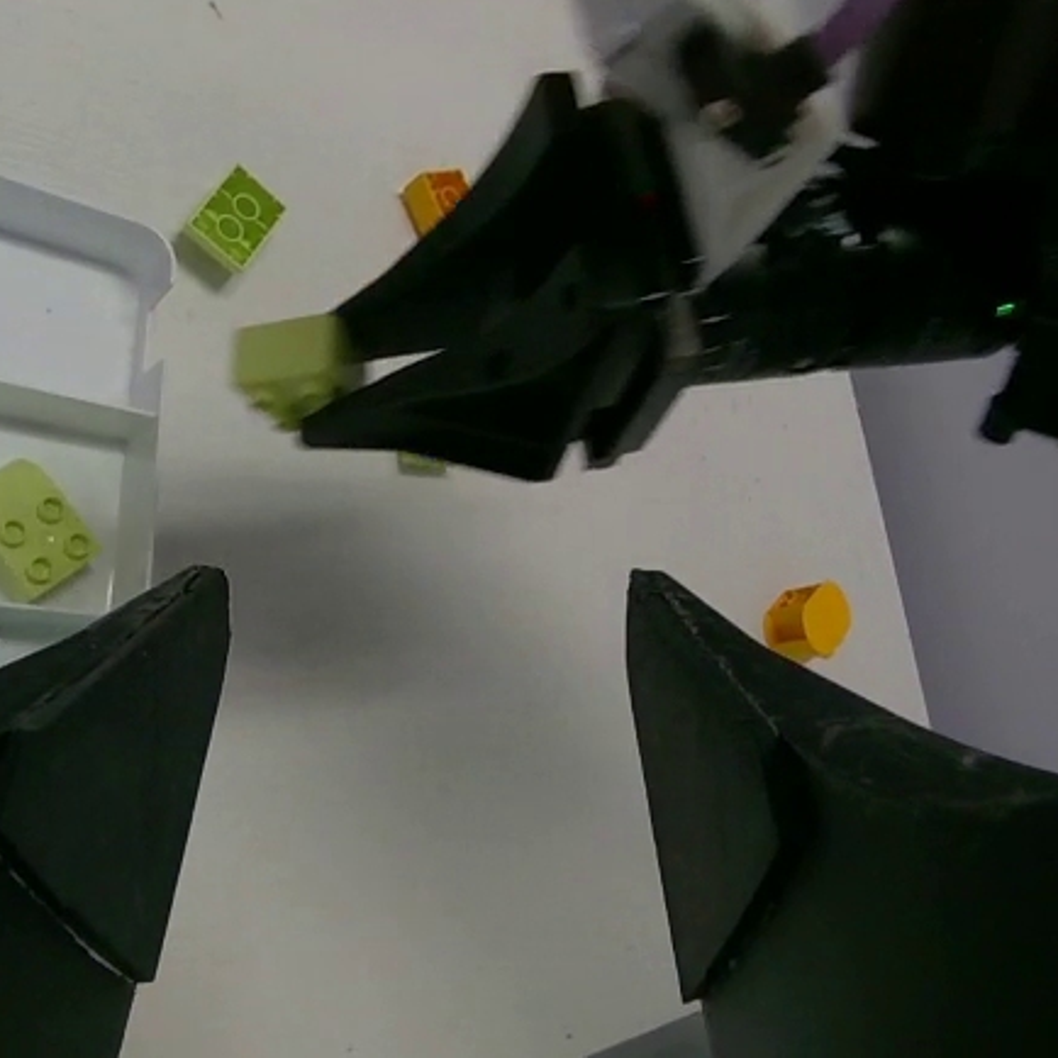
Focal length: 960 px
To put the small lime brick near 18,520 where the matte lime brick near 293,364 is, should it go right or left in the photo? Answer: Right
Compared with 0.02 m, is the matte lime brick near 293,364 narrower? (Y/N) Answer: N
